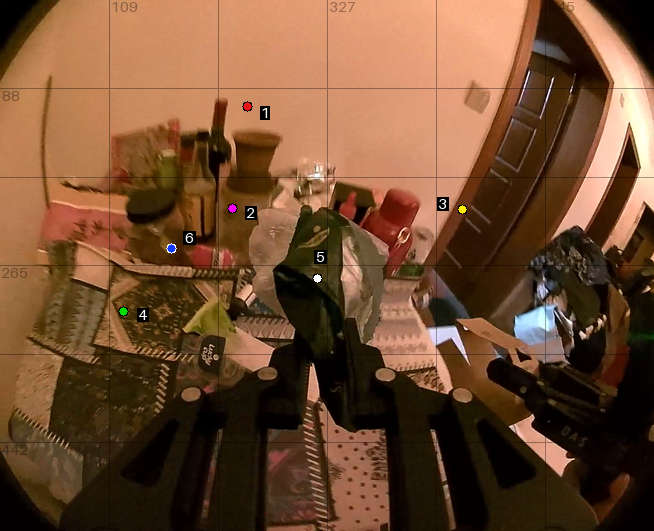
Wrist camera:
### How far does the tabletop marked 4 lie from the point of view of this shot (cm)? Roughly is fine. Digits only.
31

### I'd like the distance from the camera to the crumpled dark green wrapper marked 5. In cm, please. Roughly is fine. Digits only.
10

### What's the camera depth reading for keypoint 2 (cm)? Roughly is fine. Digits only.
38

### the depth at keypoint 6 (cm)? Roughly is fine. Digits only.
36

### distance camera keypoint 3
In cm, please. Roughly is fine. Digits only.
80

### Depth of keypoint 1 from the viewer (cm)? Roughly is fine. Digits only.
48

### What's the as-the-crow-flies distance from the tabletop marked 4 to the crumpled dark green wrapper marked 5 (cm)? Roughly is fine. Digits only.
40

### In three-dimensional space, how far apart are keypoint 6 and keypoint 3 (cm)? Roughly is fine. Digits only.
88

